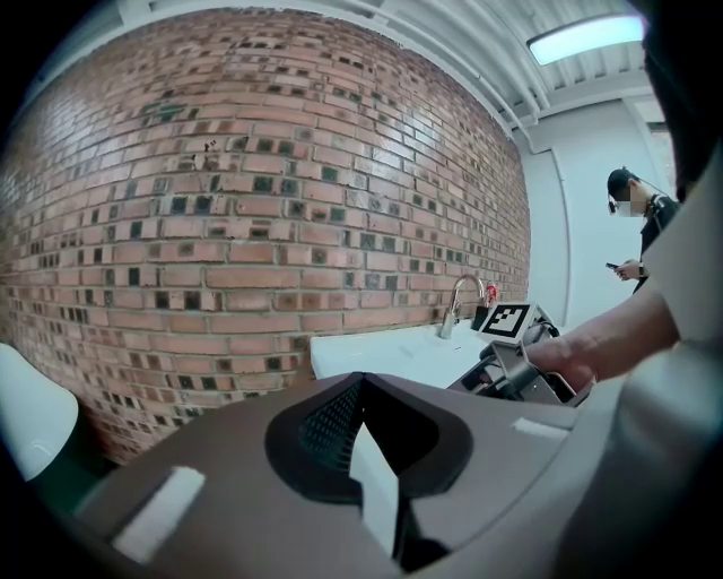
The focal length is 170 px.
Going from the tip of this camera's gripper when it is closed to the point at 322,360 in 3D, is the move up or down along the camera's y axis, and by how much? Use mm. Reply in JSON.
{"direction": "down", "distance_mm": 130}

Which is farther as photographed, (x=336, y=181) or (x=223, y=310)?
(x=336, y=181)

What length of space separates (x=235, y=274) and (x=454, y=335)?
0.80 m

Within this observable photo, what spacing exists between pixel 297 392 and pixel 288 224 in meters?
0.43

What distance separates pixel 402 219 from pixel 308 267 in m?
0.35

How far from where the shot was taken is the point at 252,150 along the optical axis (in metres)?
0.34

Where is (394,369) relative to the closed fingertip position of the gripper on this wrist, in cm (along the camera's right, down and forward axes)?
(8.3, 16.2, 31.6)

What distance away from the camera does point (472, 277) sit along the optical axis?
51.6 cm

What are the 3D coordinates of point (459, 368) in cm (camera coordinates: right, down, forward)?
(30.8, 24.9, 46.1)

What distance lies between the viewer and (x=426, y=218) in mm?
593

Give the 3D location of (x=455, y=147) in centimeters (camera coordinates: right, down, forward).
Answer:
(47.5, -70.5, 63.9)

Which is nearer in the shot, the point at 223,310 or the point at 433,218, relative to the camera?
the point at 223,310

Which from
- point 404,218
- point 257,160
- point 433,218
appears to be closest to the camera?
point 257,160

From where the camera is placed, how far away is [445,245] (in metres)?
0.65

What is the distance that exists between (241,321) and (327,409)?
43.8 centimetres

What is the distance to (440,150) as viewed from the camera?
596 mm

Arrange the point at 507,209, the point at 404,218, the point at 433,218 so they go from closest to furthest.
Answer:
the point at 404,218 → the point at 433,218 → the point at 507,209

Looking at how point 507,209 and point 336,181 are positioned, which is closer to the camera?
point 336,181

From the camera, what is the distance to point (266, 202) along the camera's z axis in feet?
1.23

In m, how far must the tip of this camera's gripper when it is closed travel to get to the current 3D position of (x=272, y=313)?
0.39

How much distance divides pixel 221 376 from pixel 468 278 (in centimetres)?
84.1

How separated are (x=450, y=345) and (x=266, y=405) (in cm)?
66.3

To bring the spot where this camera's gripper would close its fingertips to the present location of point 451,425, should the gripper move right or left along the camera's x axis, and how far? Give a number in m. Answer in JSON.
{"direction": "right", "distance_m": 0.023}

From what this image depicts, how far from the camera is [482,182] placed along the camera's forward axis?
75.1 cm

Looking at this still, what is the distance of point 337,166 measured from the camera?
43.6 centimetres

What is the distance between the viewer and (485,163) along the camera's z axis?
762mm

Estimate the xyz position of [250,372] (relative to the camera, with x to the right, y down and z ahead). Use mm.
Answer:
(-312, 237, 403)
